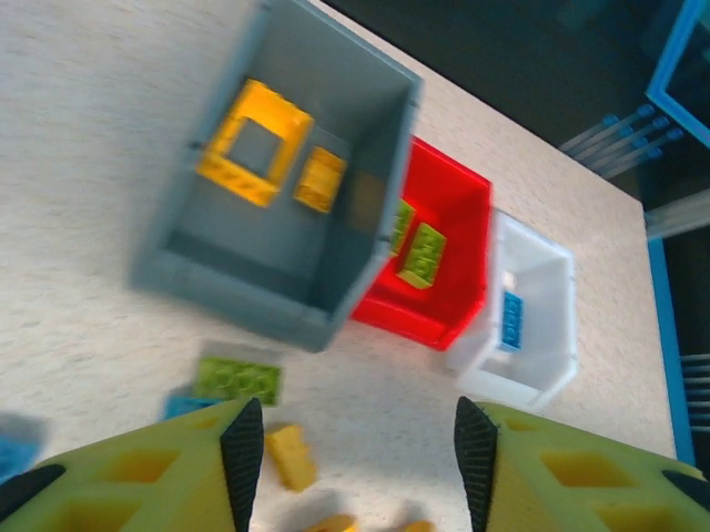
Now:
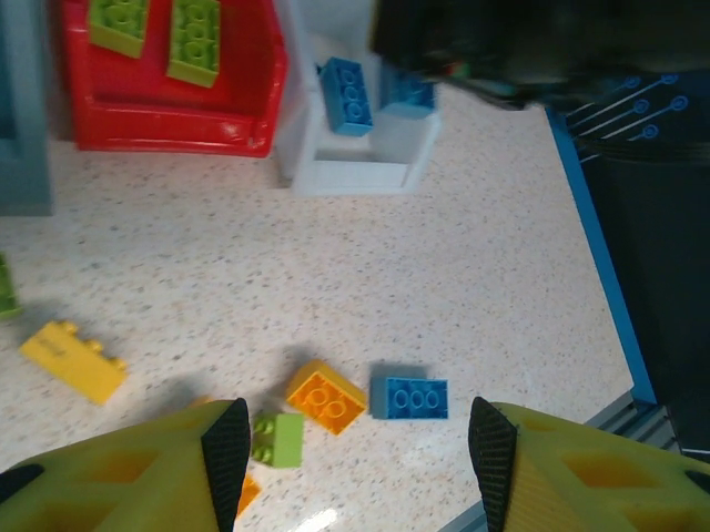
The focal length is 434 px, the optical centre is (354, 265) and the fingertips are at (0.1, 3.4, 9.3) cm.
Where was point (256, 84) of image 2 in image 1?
[456, 304]
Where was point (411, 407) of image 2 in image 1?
out of view
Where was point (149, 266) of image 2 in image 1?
[343, 401]
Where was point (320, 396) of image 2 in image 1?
out of view
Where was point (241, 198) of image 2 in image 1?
[413, 372]
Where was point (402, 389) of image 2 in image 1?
out of view
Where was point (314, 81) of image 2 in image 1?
[498, 317]
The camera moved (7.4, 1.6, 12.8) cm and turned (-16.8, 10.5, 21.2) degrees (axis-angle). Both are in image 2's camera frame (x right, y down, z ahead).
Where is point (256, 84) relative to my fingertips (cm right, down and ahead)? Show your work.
In image 1: (456, 304)
Lens distortion: small
With the camera's turn undone = (456, 304) rotated by (16.8, -10.5, -21.2) degrees = (361, 153)
Parallax in x = 361 - 256 = 105 px
Pixels from centre = 361 - 354 = 7 px
Depth = (focal length · move right - pixels from centre · move ahead) / parallax = (434 · 7.4 - 7 · 12.8) / 105 = (3211.6 - 89.6) / 105 = 3122 / 105 = 29.7 cm
Right of the camera = (x - centre x) · depth / focal length = (256 - 354) · 29.7 / 434 = -6.7 cm
Down from the camera = (y - centre y) · depth / focal length = (84 - 265) · 29.7 / 434 = -12.4 cm
Offset = (right, down, depth) - fingertips = (-6.7, -12.4, 29.7) - (0.1, 3.4, 9.3) = (-6.8, -15.8, 20.4) cm
Between the fingers? no
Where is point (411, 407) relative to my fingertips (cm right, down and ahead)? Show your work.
In image 1: out of view, so can't triangulate
Estimated depth ≈ 33.6 cm
Right of the camera = (x - centre x) · depth / focal length = (411 - 354) · 33.6 / 434 = 4.4 cm
Down from the camera = (y - centre y) · depth / focal length = (407 - 265) · 33.6 / 434 = 11.0 cm
Offset = (right, down, depth) - fingertips = (4.4, 11.0, 33.6) - (0.1, 3.4, 9.3) = (4.3, 7.6, 24.3) cm
Between the fingers? no
